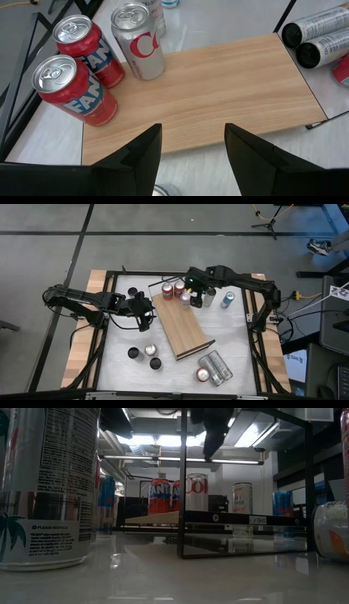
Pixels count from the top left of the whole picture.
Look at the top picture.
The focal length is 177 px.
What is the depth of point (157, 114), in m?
0.302
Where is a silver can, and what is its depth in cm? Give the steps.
Position in the image: (138, 44)
Edge pixels: (122, 50), (156, 31)
Size in pixels = √((156 − 122)² + (50 − 31)²) = 39 px
Actual size ≈ 5.7 cm
Distance from the camera = focal length × actual size / size in pixels = 177 × 5.7 / 39 = 25.9 cm
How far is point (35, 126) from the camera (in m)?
0.365
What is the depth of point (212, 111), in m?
0.296
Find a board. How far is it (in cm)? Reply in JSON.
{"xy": [218, 82], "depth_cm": 32.0}
